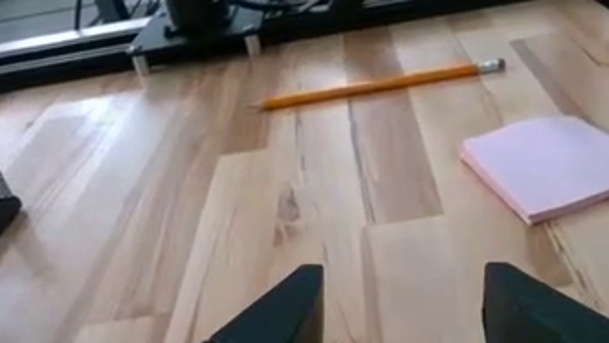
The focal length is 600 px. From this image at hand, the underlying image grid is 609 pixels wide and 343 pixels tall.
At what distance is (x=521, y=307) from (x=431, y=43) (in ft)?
1.443

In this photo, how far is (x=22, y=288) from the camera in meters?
0.323

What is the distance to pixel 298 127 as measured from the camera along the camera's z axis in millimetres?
416

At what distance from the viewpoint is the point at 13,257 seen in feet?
1.151

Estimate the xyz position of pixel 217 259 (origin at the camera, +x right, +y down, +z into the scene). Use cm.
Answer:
(-4.4, 4.5, 30.8)

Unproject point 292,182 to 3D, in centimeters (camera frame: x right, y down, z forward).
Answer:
(-0.6, 0.7, 35.5)

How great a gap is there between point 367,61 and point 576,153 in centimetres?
22.2

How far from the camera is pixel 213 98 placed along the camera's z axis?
49.3 cm

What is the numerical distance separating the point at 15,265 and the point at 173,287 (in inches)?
4.18

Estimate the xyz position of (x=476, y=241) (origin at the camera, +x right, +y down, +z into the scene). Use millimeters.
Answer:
(82, 33, 276)

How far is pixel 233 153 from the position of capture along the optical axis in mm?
403

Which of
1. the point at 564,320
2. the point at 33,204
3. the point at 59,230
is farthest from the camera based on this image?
the point at 33,204

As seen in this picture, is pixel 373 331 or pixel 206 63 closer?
pixel 373 331

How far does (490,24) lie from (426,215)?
10.85 inches

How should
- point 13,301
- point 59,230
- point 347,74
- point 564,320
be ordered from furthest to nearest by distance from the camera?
point 347,74, point 59,230, point 13,301, point 564,320

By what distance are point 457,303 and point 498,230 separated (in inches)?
2.04

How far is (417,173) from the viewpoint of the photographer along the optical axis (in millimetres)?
334

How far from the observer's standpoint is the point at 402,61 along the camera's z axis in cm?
47.9

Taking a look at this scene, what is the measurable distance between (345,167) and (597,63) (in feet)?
0.667

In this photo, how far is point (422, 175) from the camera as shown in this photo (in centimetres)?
33.1

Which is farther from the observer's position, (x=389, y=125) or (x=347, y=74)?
(x=347, y=74)

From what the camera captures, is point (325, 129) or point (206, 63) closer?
point (325, 129)

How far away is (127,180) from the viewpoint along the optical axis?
401mm
